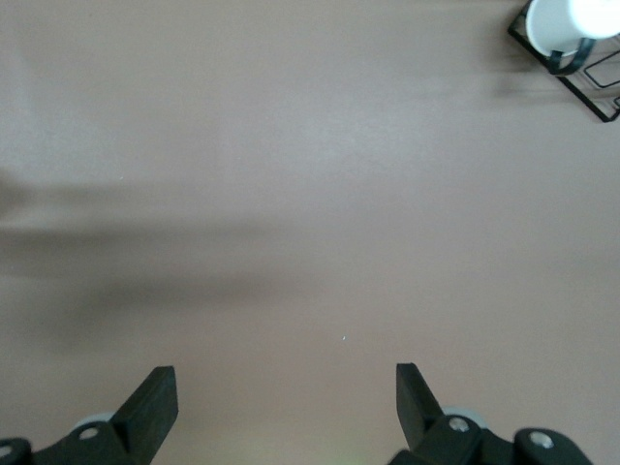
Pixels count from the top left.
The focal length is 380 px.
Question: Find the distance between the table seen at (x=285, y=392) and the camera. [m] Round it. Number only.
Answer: 0.65

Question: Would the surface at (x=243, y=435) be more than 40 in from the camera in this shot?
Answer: No

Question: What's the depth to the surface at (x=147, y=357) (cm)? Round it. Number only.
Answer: 63

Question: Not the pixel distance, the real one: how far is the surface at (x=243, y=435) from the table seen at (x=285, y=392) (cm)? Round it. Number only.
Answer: 11

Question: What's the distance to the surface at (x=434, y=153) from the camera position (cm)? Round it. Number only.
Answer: 59

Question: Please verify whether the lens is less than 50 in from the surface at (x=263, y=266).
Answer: Yes

